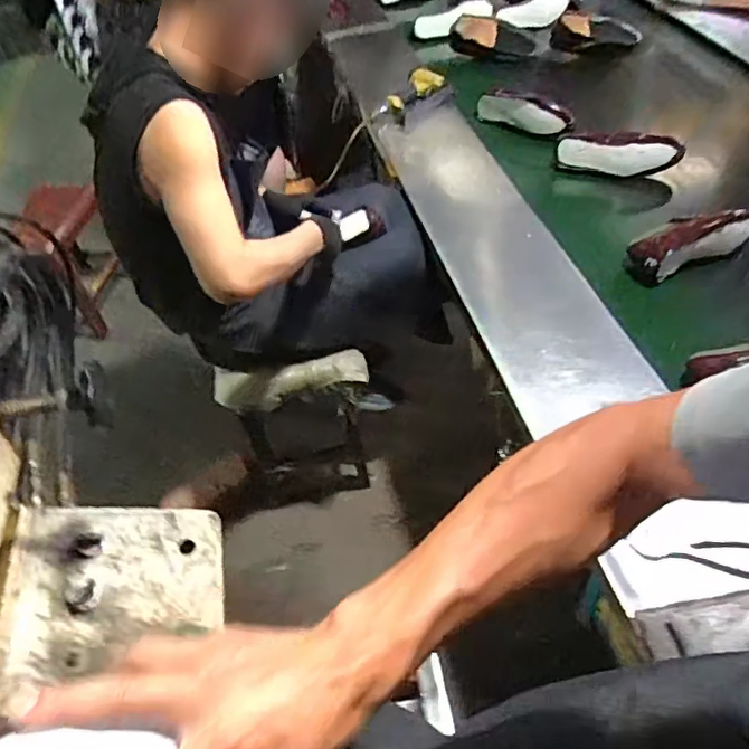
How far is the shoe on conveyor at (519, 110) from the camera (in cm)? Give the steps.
Opposite edges: (478, 99), (572, 125)
Actual span: about 23.7 cm
Span in pixels = sqrt((572 - 478)^2 + (125 - 99)^2) = 98 px
Focal length: about 620 px
Depth = focal length * actual span / span in pixels = 620 * 23.7 / 98 = 149.9 cm
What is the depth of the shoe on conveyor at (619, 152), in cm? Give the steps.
Opposite edges: (555, 154), (684, 154)
Actual span: about 28.2 cm
Span in pixels = 684 - 555 = 129 px
Depth = focal length * actual span / span in pixels = 620 * 28.2 / 129 = 135.5 cm
